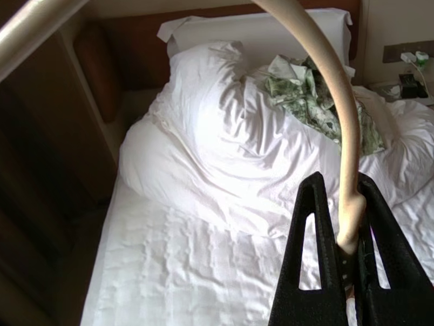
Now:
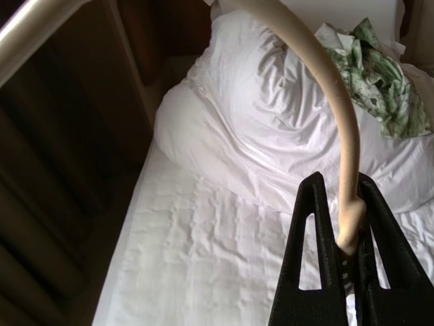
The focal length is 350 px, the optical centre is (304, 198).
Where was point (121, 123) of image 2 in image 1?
[82, 161]
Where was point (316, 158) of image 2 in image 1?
[281, 181]
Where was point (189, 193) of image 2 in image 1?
[160, 225]
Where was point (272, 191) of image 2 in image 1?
[243, 216]
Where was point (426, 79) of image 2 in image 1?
[376, 99]
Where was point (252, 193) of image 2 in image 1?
[223, 219]
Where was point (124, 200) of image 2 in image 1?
[90, 238]
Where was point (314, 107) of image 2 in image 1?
[276, 134]
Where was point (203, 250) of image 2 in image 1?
[179, 279]
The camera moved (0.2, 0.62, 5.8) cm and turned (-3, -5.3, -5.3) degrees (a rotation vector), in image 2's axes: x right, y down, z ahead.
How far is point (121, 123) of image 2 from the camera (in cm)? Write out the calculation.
In image 1: (82, 161)
Lens distortion: small
Without the rotation = (82, 161) rotated by (3, 5.3, 5.3) degrees = (128, 127)
Disparity in x = 128 - 121 = 7 px, too small to triangulate
Depth ~ 183.5 cm
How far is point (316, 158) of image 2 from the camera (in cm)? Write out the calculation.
In image 1: (281, 181)
Lens distortion: small
Without the rotation = (281, 181) rotated by (3, 5.3, 5.3) degrees = (316, 162)
Disparity in y = 162 - 158 = 4 px, too small to triangulate
Depth ~ 94.0 cm
